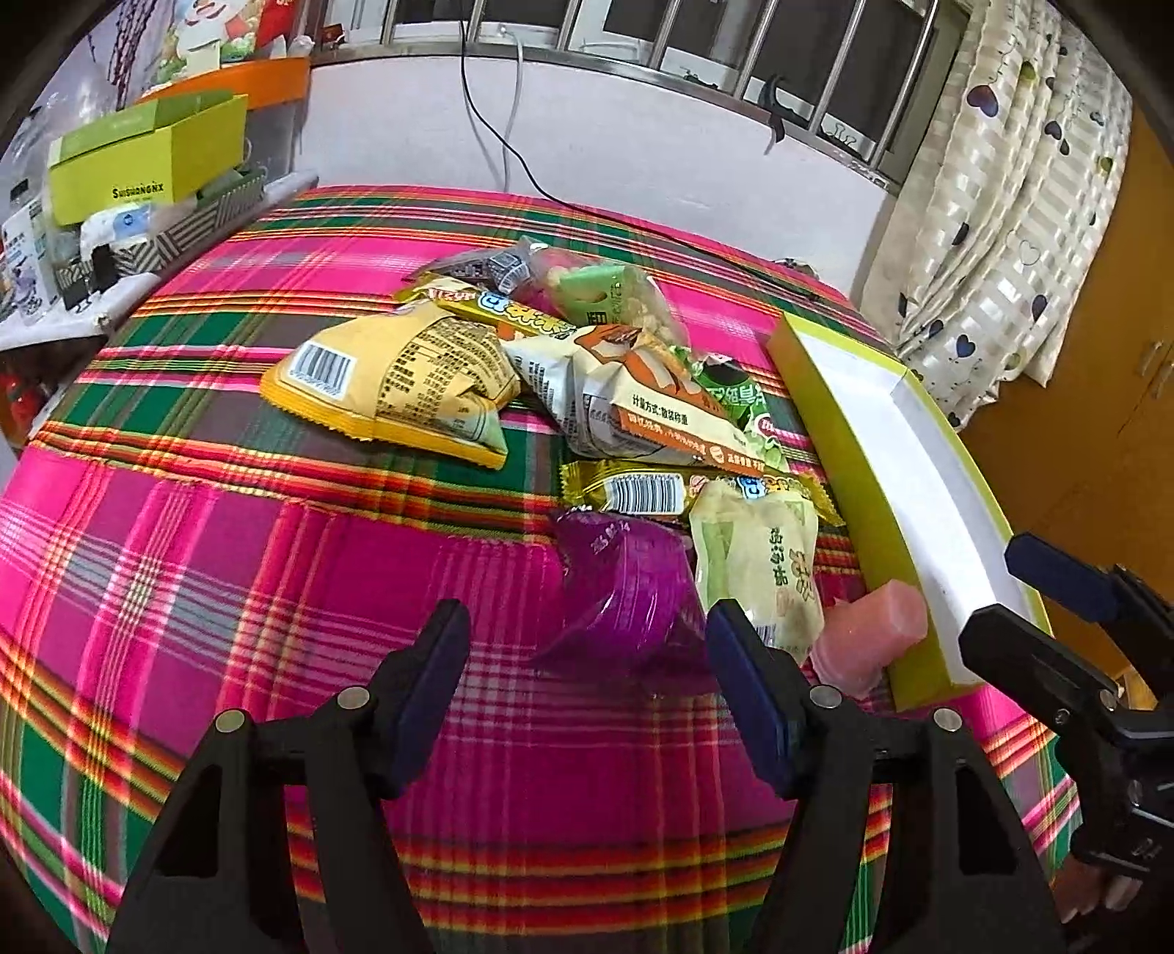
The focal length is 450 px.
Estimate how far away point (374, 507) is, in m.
0.157
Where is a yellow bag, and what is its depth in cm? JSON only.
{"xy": [425, 379], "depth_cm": 13.7}
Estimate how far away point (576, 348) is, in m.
0.168
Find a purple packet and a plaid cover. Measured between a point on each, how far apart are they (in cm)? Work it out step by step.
Purple packet: pixel (633, 621), depth ≈ 12.2 cm
Plaid cover: pixel (197, 558), depth ≈ 12.2 cm
Gap across the image ≈ 16.0 cm
Depth gap = 12.2 − 12.2 = 0.0 cm
Distance = √(gap across the image² + depth gap²) = √(16.0² + 0.0²) = 16.0 cm
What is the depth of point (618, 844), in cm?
10.4
